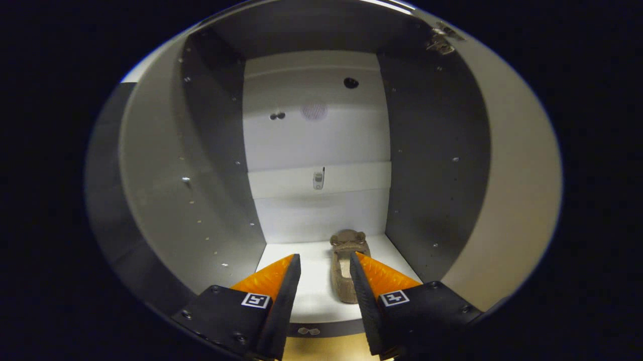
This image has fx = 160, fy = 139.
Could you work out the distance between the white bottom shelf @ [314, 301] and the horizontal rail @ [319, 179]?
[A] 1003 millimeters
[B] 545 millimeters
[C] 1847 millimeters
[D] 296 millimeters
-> [D]
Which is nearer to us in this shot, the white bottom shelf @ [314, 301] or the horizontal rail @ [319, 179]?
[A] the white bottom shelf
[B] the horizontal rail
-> [A]
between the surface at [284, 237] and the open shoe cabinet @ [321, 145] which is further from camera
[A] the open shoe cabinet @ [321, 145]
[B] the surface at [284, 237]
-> [B]
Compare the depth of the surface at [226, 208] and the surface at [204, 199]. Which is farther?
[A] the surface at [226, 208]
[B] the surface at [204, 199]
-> [A]
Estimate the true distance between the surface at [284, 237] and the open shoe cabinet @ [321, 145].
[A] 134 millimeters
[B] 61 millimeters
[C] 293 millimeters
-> [C]
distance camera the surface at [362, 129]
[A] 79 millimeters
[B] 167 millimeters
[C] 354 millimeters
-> [C]
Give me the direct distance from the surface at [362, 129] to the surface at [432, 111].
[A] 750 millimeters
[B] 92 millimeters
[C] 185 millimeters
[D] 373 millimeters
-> [C]
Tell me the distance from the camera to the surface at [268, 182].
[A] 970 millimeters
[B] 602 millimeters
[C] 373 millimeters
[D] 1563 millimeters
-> [C]
